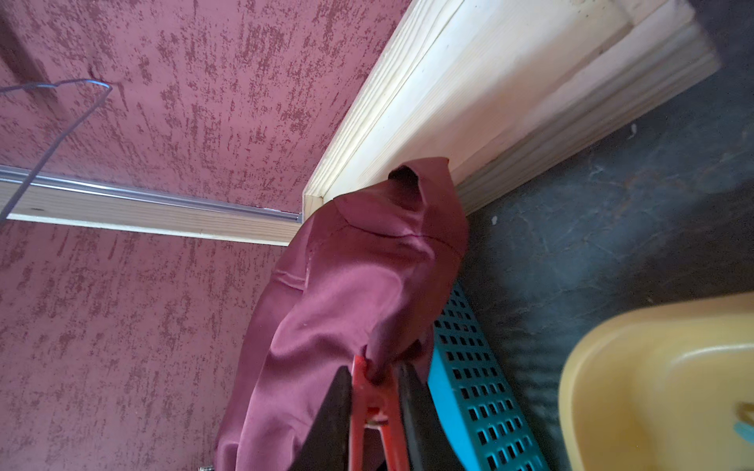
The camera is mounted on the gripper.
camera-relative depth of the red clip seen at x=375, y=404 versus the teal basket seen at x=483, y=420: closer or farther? Closer.
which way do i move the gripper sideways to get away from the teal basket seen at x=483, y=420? Left.
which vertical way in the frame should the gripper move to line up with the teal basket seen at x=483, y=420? Down.
